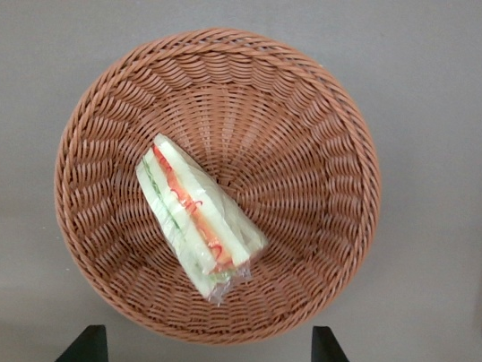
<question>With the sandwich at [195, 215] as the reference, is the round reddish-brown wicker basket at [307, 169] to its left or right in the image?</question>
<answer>right</answer>
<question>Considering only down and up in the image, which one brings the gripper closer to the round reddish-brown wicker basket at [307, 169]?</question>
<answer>up</answer>
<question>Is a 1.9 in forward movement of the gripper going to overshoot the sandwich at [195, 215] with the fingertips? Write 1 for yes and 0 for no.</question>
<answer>0</answer>
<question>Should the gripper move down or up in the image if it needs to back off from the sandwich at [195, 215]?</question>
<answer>down</answer>
